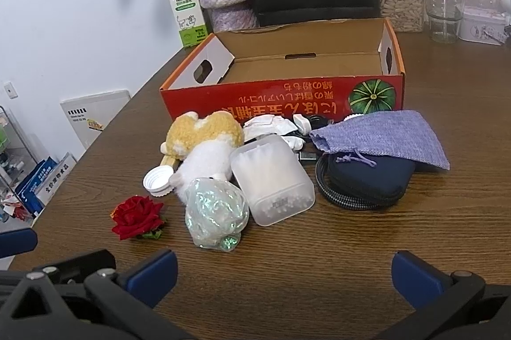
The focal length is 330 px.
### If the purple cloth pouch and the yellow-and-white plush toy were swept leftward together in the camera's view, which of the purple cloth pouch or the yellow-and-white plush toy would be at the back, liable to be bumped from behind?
the purple cloth pouch

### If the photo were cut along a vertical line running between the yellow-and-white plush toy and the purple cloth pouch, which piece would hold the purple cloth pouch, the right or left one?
right

